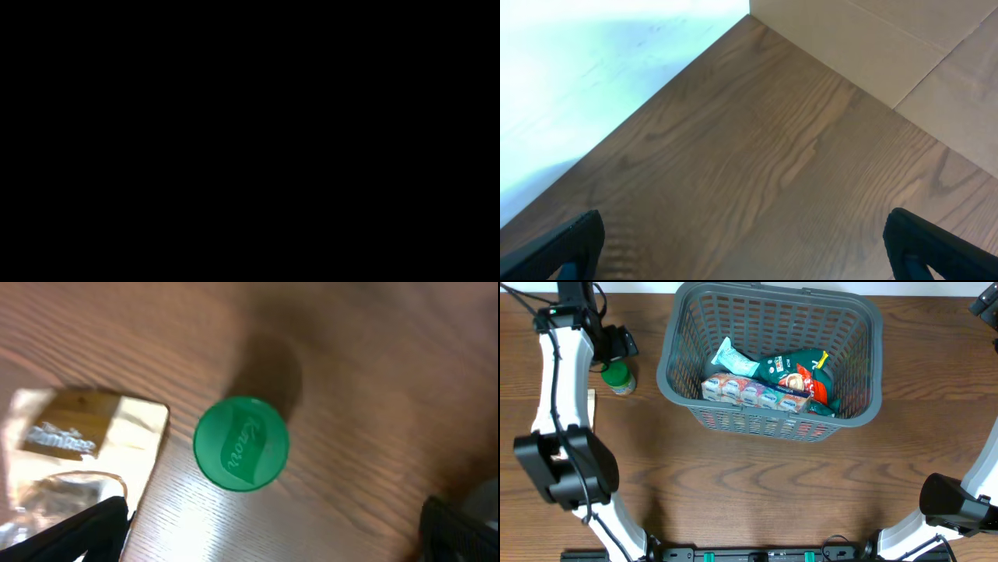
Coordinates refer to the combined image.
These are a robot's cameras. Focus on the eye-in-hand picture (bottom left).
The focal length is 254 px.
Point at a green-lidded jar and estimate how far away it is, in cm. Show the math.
Pixel: (241, 444)
Edges: (192, 444), (289, 444)
Apparent span = 289 − 192 = 97 px
Actual span ≈ 6.4 cm
Distance from the camera = focal length × actual span ÷ apparent span = 254 × 6.4 ÷ 97 = 16.8 cm
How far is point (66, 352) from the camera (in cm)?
24.8
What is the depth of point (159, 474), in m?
0.26
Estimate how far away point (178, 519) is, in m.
0.26
